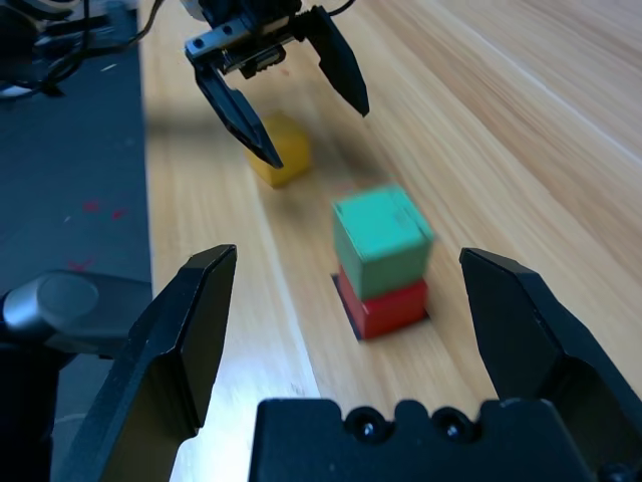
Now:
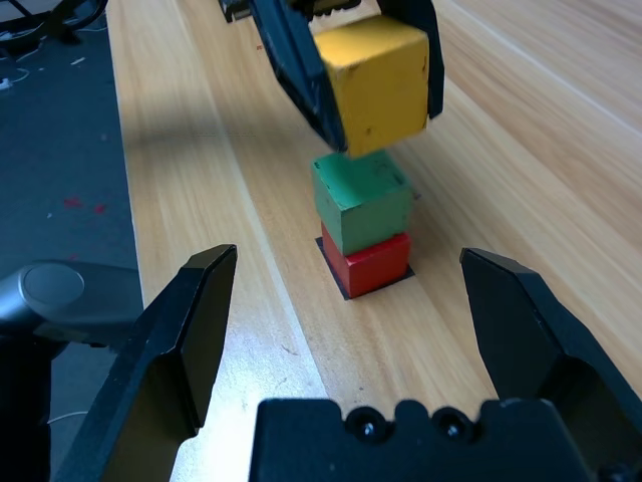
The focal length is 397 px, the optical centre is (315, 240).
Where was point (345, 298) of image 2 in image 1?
[358, 340]
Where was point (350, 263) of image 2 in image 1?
[366, 307]
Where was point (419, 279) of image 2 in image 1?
[435, 325]
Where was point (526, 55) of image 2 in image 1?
[552, 99]
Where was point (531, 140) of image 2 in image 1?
[554, 186]
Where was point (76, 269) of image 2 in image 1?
[91, 281]
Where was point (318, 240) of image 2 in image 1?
[334, 277]
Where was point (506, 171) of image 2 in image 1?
[527, 217]
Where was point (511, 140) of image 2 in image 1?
[534, 185]
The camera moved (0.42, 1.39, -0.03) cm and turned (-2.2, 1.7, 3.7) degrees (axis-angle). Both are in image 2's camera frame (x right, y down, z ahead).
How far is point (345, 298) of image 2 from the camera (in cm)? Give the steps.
Match in image 1: (358, 340)
Lens distortion: small
Without the rotation = (358, 340) rotated by (2.2, -1.7, -3.7) degrees = (352, 321)
Shift in y = 321 - 298 = 23 px
Pixels from centre = 321 - 240 = 81 px
Depth = (focal length * move down - pixels from centre * move ahead) / shift = (397 * 1.39 - 81 * (-0.03)) / 23 = (551.83 - (-2.43)) / 23 = 554.26 / 23 = 24.1 cm
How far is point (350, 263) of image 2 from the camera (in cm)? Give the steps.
Match in image 1: (366, 307)
Lens distortion: small
Without the rotation = (366, 307) rotated by (2.2, -1.7, -3.7) degrees = (358, 288)
Shift in y = 288 - 263 = 25 px
Pixels from centre = 288 - 240 = 48 px
Depth = (focal length * move down - pixels from centre * move ahead) / shift = (397 * 1.39 - 48 * (-0.03)) / 25 = (551.83 - (-1.44)) / 25 = 553.27 / 25 = 22.1 cm
